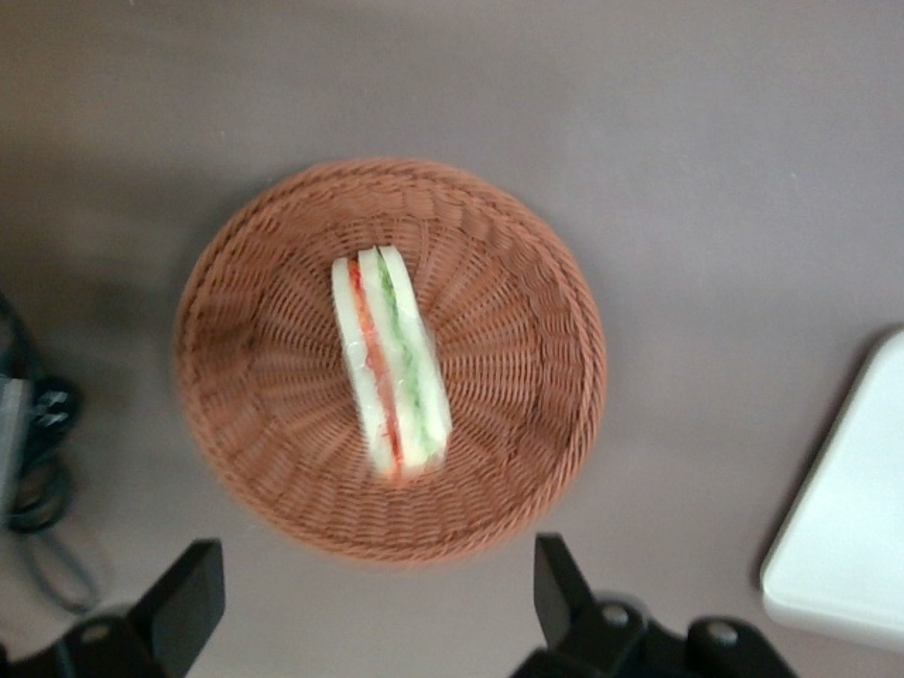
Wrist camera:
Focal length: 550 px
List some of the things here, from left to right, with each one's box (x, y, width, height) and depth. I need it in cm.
1. brown wicker basket: [175, 160, 431, 404]; 41.9 cm
2. wrapped sandwich: [332, 247, 120, 233]; 32.0 cm
3. white plastic tray: [761, 332, 143, 319]; 47.6 cm

